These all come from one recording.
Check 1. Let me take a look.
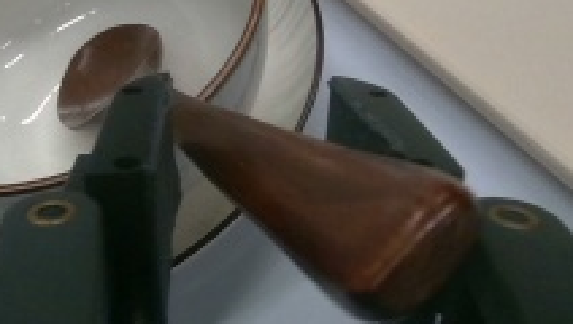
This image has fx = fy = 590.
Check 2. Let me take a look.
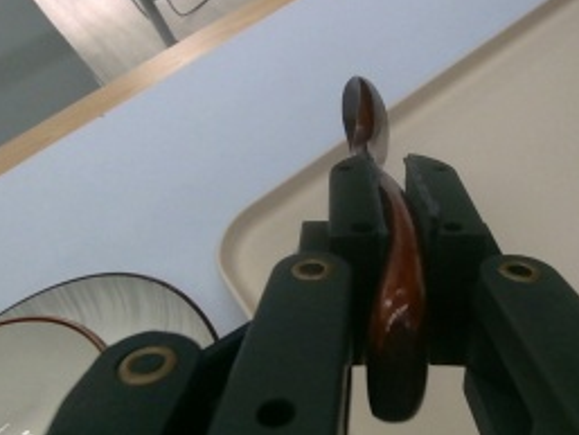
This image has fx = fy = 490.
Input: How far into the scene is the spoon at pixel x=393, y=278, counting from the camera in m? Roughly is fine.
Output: 0.08
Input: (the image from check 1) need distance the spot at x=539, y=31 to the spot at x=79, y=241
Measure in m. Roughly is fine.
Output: 0.19
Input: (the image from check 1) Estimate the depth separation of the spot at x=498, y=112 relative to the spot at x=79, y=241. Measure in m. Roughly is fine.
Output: 0.12
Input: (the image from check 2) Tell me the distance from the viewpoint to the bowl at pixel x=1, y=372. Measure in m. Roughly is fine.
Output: 0.21
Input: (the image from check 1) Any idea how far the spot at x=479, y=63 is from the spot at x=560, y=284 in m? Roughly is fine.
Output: 0.15
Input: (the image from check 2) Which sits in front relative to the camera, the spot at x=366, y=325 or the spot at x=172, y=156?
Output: spot at x=366, y=325
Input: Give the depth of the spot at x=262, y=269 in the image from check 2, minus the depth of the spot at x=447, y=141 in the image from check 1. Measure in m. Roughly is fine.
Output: 0.07
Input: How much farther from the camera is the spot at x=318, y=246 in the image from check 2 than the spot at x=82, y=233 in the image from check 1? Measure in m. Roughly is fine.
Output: 0.02
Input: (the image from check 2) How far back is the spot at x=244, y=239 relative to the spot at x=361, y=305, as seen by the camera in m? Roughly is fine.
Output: 0.20
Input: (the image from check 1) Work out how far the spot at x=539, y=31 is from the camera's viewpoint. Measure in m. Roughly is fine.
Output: 0.21
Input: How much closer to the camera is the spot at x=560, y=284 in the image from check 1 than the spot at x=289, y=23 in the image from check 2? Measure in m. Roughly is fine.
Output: 0.37
